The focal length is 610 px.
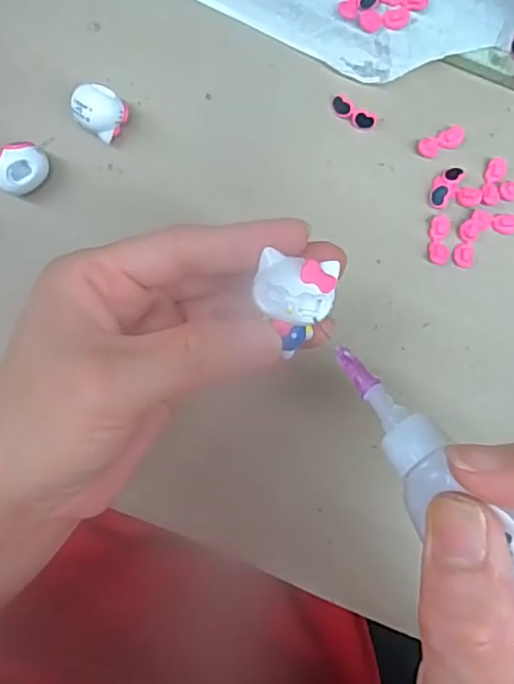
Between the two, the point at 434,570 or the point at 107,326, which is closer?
the point at 434,570

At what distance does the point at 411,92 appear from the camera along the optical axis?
302 millimetres

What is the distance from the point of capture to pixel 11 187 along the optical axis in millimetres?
281

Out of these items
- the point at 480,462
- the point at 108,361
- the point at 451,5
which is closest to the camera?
the point at 480,462

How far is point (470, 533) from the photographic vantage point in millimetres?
145

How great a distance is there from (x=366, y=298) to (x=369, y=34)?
13.2 centimetres

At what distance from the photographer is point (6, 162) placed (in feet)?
0.908

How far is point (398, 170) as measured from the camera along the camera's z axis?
305 millimetres

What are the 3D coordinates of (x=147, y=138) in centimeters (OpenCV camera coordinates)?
(-5.5, -10.3, 30.0)

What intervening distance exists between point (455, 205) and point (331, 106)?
0.080 meters

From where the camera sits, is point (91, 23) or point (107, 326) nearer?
point (107, 326)

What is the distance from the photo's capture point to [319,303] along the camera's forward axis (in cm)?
19.6

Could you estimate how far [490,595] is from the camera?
0.141 metres

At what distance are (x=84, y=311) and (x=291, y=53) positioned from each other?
0.620 ft

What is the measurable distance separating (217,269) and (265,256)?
0.017 metres

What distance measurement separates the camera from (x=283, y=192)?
30.2cm

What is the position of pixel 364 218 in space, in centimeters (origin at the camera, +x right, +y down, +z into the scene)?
(5.4, -6.3, 30.5)

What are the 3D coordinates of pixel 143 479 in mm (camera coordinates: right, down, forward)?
(-54, 64, 299)

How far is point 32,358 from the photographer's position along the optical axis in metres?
0.186

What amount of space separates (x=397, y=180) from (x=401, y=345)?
8.3cm

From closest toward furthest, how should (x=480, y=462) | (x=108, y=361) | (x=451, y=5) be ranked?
(x=480, y=462) → (x=108, y=361) → (x=451, y=5)

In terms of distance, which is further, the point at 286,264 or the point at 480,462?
the point at 286,264

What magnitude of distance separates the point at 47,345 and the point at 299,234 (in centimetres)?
8.6
